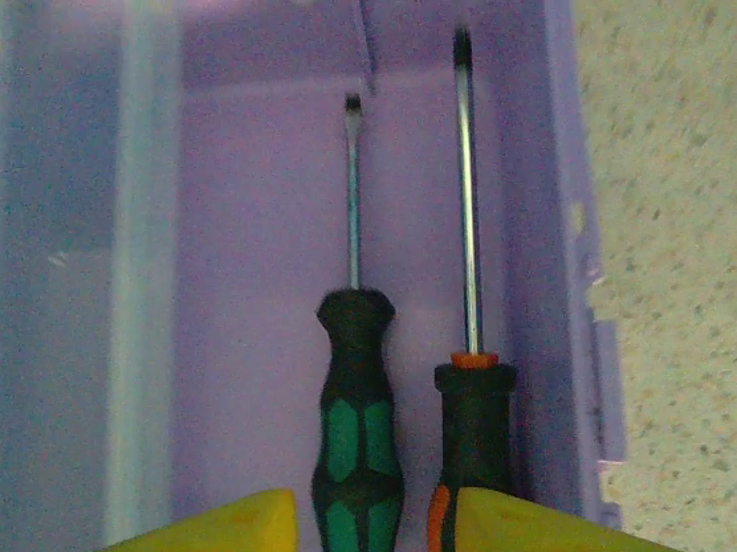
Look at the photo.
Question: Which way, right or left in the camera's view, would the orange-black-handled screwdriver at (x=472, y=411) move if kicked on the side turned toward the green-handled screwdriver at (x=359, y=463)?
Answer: Right

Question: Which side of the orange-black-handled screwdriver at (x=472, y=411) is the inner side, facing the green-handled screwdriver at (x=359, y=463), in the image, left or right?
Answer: Left

